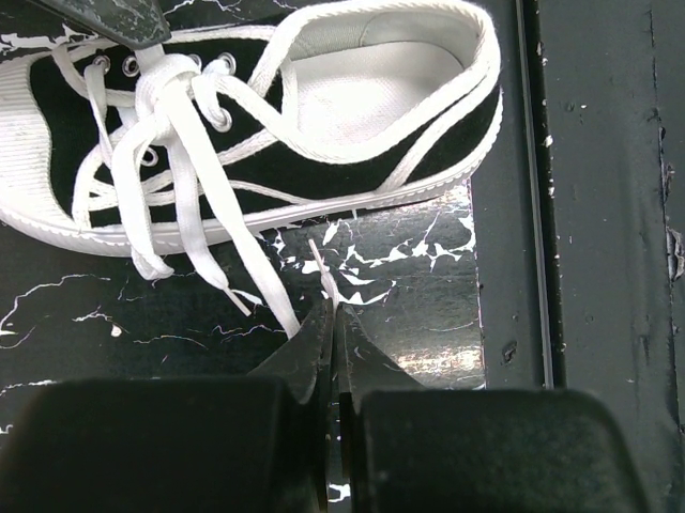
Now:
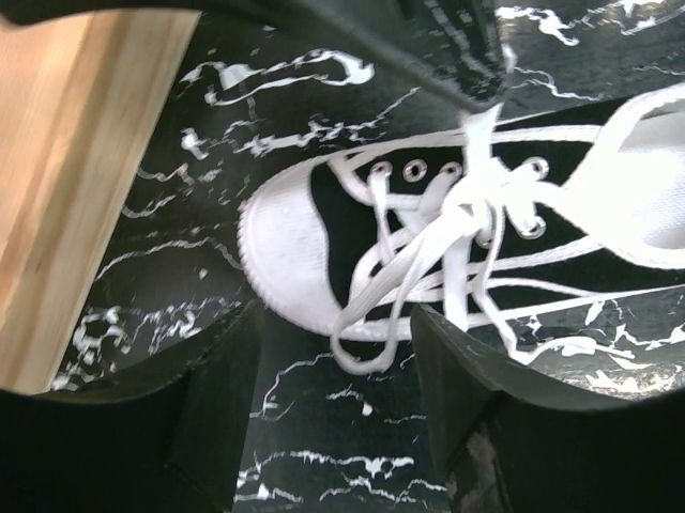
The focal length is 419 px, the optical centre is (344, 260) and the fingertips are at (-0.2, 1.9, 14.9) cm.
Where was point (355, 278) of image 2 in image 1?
[79, 180]
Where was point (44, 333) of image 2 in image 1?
out of view
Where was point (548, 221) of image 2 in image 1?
[233, 113]
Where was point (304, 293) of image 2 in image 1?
[24, 195]
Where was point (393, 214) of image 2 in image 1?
[114, 111]
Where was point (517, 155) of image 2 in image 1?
[214, 51]
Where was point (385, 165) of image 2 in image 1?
[104, 59]
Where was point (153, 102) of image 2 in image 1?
out of view
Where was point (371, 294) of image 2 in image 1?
[91, 194]
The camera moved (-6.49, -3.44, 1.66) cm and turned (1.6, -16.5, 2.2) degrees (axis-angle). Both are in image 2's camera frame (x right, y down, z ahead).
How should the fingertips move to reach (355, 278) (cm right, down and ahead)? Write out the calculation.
In image 1: (79, 180)
Lens distortion: small
Without the rotation = (79, 180) rotated by (-1.6, 16.5, -2.2) degrees = (224, 208)
Shift in x = 224 − 355 = -131 px
Pixels from centre = 224 − 344 = -120 px
Depth = (focal length × move right − pixels from centre × move ahead) ÷ shift = (419 × (-6.49) − (-120) × 1.66) ÷ (-131) = (-2719.31 − (-199.2)) ÷ (-131) = -2520.11 ÷ (-131) = 19.2 cm
Right of the camera = (x − centre x) × depth ÷ focal length = (355 − 344) × 19.2 ÷ 419 = 0.5 cm
Down from the camera = (y − centre y) × depth ÷ focal length = (278 − 260) × 19.2 ÷ 419 = 0.8 cm
Offset = (right, down, depth) − fingertips = (0.5, 0.8, 19.2) − (-0.2, 1.9, 14.9) = (0.7, -1.1, 4.3) cm
Between the fingers? no
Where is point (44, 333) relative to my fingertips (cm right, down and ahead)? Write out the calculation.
In image 1: out of view, so can't triangulate
Depth ≈ 25.6 cm
Right of the camera ≈ -18.6 cm
Down from the camera ≈ 4.6 cm
Offset = (right, down, depth) − fingertips = (-18.6, 4.6, 25.6) − (-0.2, 1.9, 14.9) = (-18.4, 2.7, 10.7) cm
Between the fingers? no
